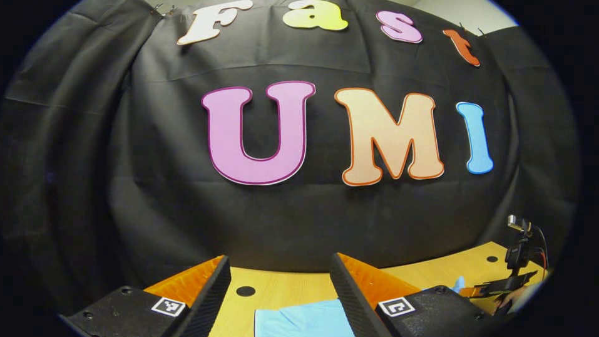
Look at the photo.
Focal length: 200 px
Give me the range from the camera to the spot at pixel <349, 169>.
Depth: 49.5 cm.

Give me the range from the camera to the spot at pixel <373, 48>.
Depth: 53.0 cm.

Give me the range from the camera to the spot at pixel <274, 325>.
Depth: 29.7 cm.

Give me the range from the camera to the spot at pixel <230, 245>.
Depth: 53.0 cm.

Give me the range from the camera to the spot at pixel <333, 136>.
Depth: 49.4 cm.

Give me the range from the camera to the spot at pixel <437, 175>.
Depth: 48.7 cm.

